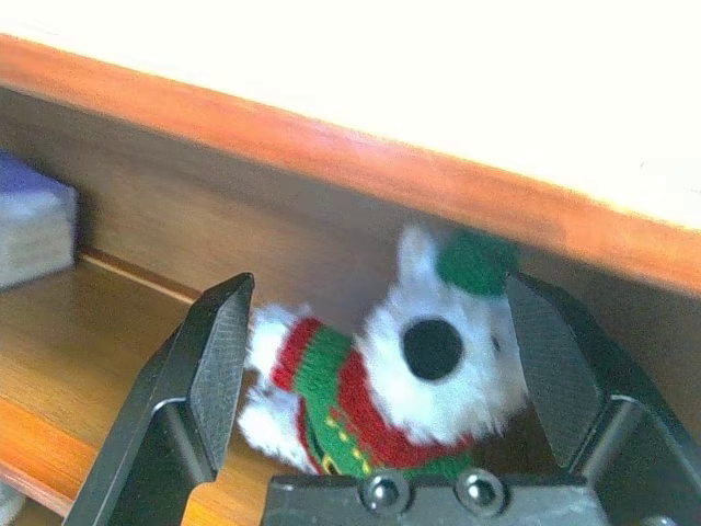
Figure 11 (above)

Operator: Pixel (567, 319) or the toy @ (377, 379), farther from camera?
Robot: The toy @ (377, 379)
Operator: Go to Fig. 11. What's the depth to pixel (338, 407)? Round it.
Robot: 6 inches
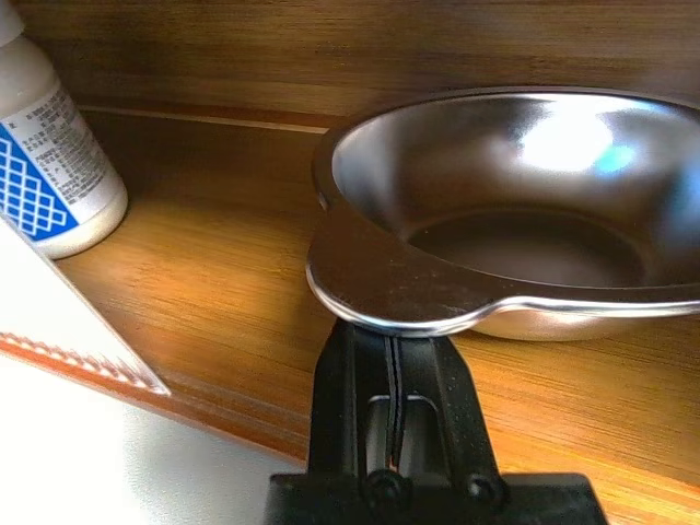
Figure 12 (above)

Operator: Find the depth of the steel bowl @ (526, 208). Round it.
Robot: 8 inches
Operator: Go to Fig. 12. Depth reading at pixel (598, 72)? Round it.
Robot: 9 inches
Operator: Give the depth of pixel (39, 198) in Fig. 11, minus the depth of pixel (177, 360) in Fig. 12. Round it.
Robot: 4 inches
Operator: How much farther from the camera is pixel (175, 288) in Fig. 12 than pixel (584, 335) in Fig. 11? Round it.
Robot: 5 inches
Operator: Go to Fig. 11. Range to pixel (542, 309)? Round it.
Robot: 4 inches
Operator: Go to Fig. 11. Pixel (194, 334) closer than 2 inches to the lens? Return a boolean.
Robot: False
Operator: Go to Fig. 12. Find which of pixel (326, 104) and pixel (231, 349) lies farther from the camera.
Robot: Pixel (326, 104)
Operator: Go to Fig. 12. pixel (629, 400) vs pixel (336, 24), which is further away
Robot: Pixel (336, 24)
